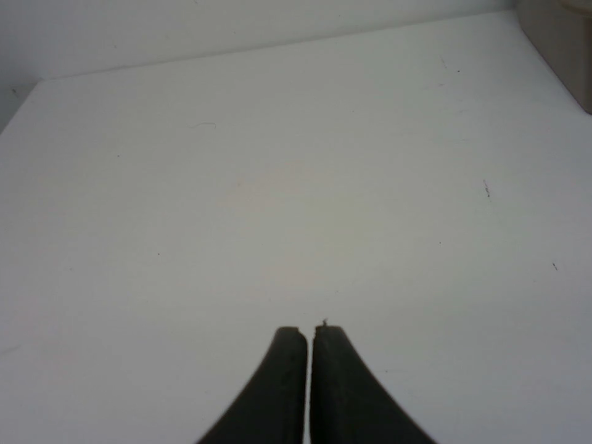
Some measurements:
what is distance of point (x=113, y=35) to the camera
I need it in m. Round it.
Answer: around 0.55 metres
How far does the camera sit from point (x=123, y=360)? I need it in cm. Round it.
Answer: around 30 centimetres
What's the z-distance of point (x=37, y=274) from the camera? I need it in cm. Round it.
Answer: around 36 centimetres
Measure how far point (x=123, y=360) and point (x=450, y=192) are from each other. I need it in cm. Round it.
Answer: around 22 centimetres
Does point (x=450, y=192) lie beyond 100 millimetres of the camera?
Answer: yes
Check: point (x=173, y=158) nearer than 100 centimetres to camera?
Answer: yes
